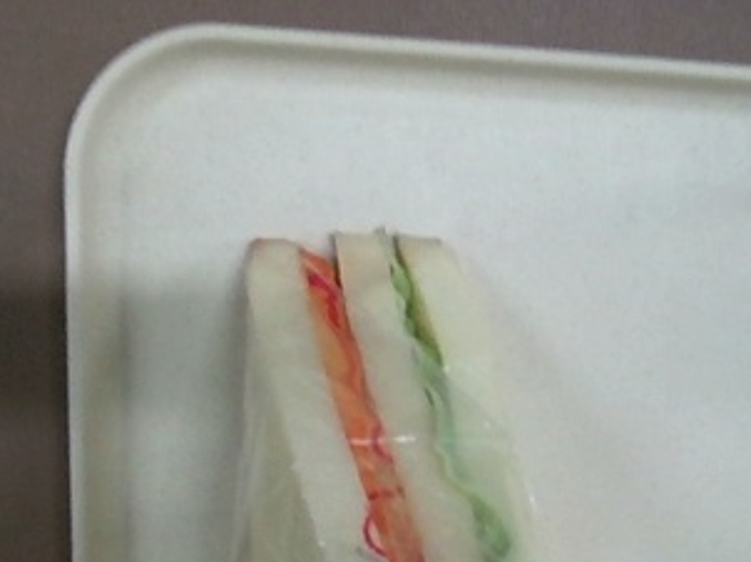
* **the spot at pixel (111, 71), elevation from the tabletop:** 0.0 cm
